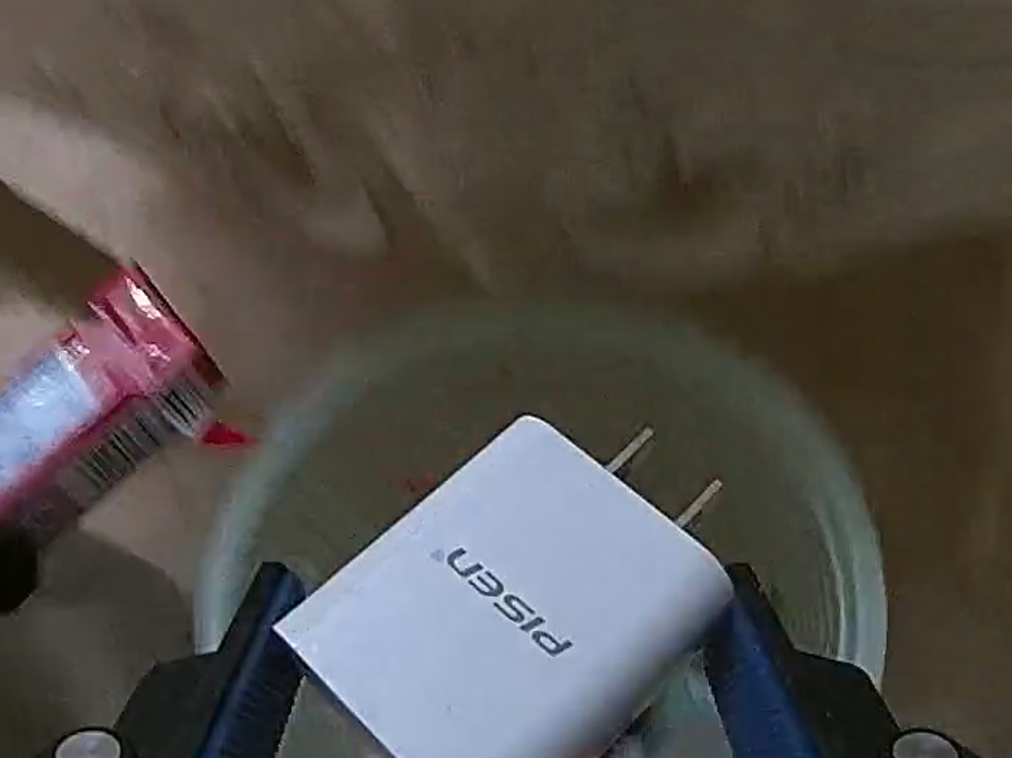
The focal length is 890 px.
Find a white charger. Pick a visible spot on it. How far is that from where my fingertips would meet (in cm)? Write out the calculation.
Where the fingertips would meet: pixel (514, 602), depth ≈ 12.9 cm
White charger: pixel (530, 602), depth ≈ 9.9 cm
Ahead = object depth − fingertip depth = 9.9 − 12.9 = -3.0 cm
Right of the fingertips ≈ 0.2 cm
Down from the fingertips ≈ -0.8 cm
Total distance = √(ahead² + right² + down²) = √((-3.0)² + 0.2² + (-0.8)²) = 3.1 cm
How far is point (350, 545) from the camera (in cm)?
39.3
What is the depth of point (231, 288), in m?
0.692
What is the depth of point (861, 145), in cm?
23.0
